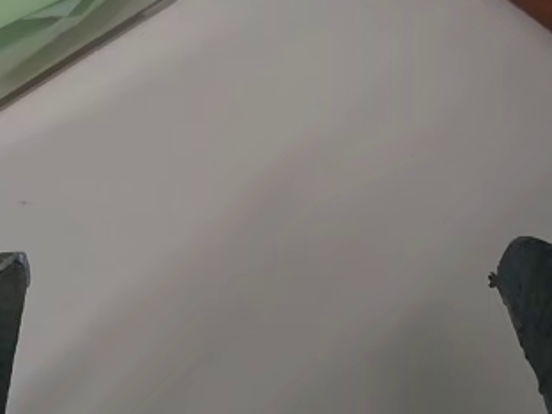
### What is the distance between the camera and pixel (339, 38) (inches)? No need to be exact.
Roughly 8 in from the viewpoint.

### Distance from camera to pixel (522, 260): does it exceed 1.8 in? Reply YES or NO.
YES.

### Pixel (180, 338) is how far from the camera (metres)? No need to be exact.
It's about 0.16 m away.

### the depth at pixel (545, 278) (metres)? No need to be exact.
Close to 0.09 m.

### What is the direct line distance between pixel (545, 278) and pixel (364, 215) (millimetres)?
Around 75 mm, point to point.

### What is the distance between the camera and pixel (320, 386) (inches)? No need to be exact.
About 6 in.

